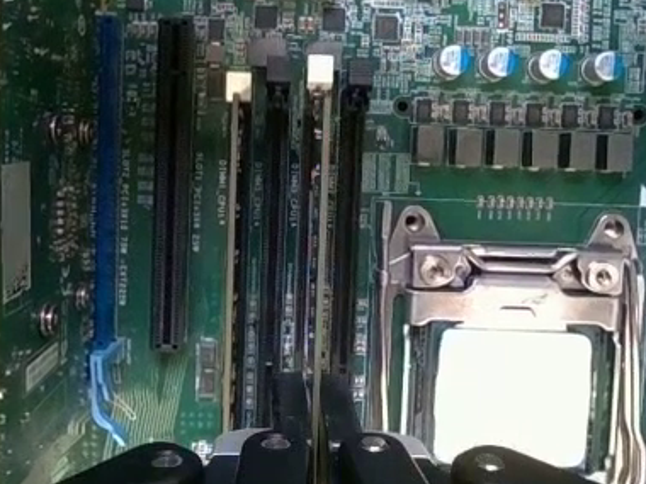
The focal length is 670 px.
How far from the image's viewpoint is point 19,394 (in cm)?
13.0

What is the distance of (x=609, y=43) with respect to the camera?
190 mm

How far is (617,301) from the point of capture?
0.195m

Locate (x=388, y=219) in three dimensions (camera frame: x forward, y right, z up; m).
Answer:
(0.185, 0.018, 0.006)

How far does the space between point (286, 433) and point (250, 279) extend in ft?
0.235

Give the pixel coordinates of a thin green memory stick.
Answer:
[315,214]

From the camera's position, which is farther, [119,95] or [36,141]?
[119,95]

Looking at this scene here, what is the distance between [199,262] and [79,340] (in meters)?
0.039

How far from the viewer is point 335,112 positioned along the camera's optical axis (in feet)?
0.594

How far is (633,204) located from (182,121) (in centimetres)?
12.8

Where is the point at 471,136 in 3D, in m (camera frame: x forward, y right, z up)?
(0.184, 0.040, 0.029)

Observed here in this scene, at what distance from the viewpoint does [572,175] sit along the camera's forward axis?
19.3cm

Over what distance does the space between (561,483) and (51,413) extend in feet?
0.353

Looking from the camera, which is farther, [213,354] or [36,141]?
[213,354]

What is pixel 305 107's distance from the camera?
178 mm

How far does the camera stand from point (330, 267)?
18.8cm

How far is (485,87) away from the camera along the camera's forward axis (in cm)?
18.8

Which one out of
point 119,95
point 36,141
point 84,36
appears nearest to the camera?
point 36,141
